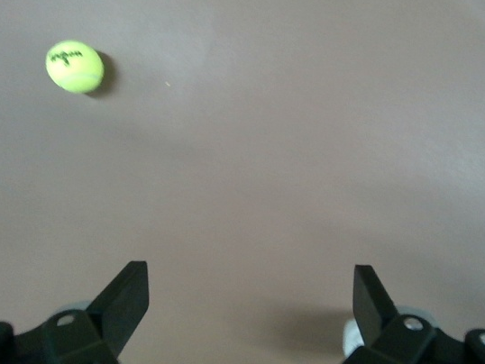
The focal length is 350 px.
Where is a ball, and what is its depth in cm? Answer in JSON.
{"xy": [75, 67], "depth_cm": 45.7}
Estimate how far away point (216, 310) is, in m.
0.538
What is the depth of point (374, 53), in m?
0.489
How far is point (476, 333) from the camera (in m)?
0.107
